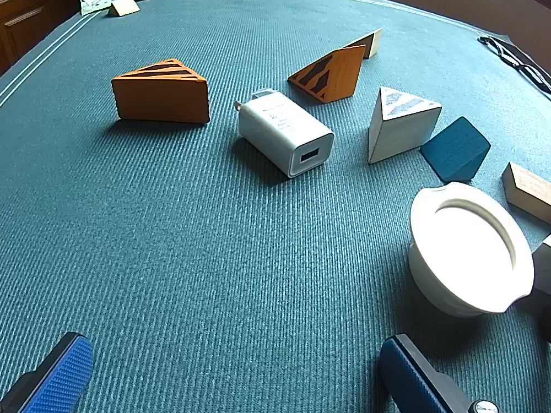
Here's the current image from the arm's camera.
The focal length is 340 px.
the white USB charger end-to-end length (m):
0.05
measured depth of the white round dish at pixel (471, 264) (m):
0.11
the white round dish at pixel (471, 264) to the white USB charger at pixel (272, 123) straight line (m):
0.11
